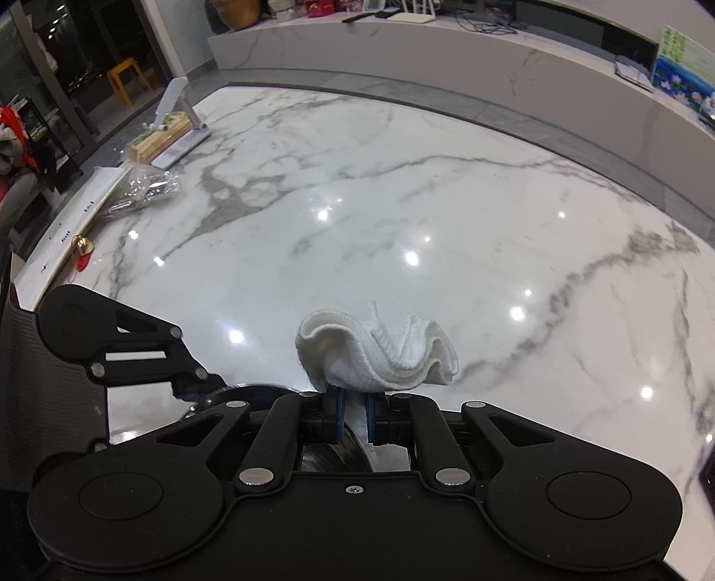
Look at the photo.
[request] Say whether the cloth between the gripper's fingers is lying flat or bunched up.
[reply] Bunched up
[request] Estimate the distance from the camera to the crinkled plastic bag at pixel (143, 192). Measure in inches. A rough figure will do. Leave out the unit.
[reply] 15
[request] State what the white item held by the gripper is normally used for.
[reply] It is normally used for wiping or drying things.
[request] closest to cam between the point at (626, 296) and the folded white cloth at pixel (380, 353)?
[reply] folded white cloth at pixel (380, 353)
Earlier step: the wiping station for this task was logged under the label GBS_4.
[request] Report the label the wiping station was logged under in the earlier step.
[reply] The wiping station was logged under the label GBS_4.
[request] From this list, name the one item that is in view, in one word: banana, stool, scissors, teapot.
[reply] Stool
